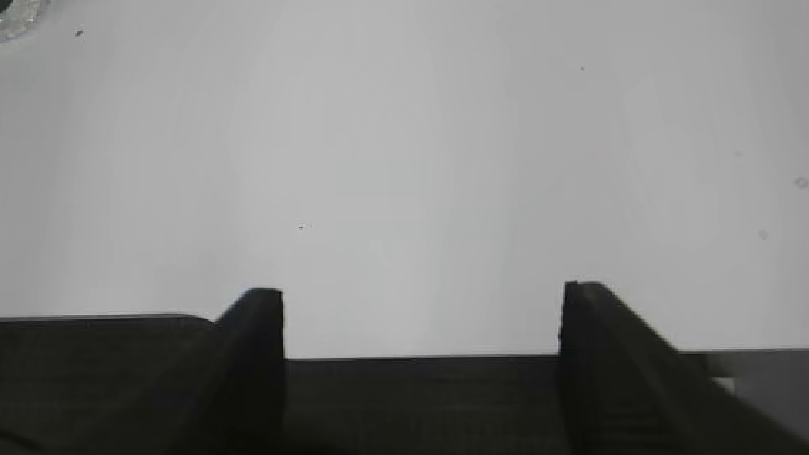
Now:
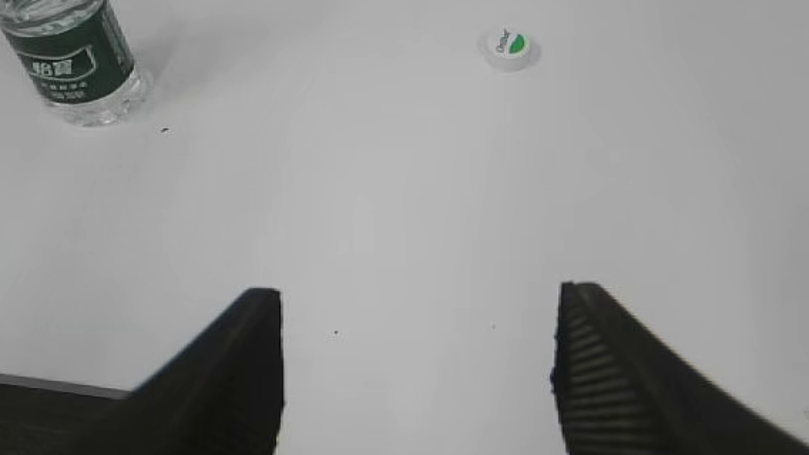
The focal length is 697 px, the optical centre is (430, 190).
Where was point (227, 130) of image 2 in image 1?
[145, 22]
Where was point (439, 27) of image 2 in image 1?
out of view
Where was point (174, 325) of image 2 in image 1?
[141, 243]
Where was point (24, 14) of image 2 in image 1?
out of view
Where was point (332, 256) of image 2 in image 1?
[283, 147]
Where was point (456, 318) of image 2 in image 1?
[415, 192]
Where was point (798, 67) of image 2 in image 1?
out of view
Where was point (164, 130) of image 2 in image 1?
[78, 34]
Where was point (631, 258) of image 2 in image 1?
[586, 100]
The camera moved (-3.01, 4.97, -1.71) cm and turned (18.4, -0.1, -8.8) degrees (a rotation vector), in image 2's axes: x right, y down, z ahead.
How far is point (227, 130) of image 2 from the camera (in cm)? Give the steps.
Same point in image 1: (145, 22)
Lens distortion: small
Corrected for the turn = (145, 22) rotated by (-18.4, 0.1, 8.8) degrees = (167, 208)
Disparity in y = 208 - 130 = 78 px
Pixels from centre = 208 - 190 = 18 px
Depth = (focal length × move down - pixels from centre × move ahead) / disparity = (697 × 4.97 - 18 × (-1.71)) / 78 = (3464.09 - (-30.78)) / 78 = 3494.87 / 78 = 44.8 cm
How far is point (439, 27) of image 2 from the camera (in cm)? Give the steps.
Same point in image 1: out of view, so can't triangulate
Depth by eye ≈ 50.1 cm
